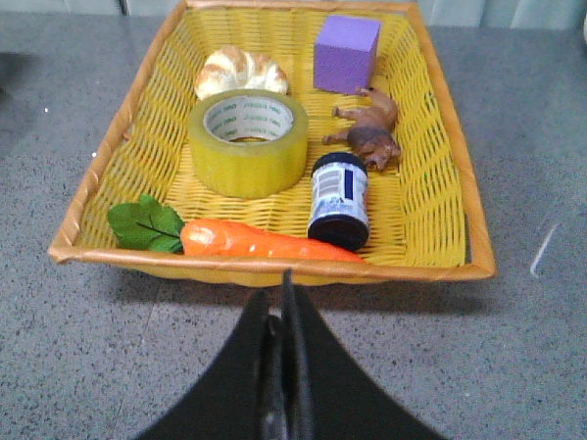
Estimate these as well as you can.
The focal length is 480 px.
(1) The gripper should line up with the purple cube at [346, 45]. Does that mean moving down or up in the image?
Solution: Up.
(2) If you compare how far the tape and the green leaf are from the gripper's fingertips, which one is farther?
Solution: The tape.
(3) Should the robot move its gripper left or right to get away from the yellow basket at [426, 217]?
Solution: Left.
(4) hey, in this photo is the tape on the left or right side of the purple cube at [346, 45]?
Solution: Left.
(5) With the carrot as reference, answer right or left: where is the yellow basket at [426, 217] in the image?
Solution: Right.
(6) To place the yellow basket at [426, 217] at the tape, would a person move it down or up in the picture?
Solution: Up.
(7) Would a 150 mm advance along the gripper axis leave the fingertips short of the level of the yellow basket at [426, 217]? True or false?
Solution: True.
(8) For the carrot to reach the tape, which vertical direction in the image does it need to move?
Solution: Up.
